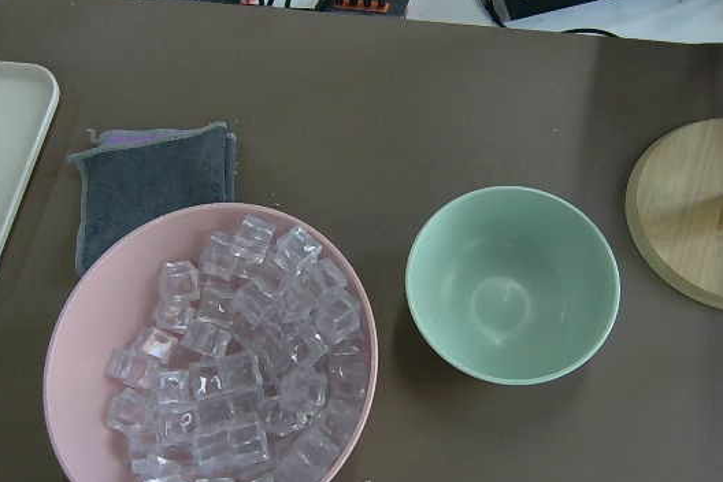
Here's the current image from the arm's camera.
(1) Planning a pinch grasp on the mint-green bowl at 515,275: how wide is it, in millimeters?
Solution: around 134 mm
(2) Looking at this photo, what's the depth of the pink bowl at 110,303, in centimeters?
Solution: around 41.3 cm
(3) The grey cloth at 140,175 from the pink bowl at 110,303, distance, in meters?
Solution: around 0.144 m
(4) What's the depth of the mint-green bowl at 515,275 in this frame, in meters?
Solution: around 0.451 m
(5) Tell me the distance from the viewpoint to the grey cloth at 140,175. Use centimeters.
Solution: around 51.6 cm
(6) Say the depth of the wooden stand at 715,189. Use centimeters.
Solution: around 46.0 cm
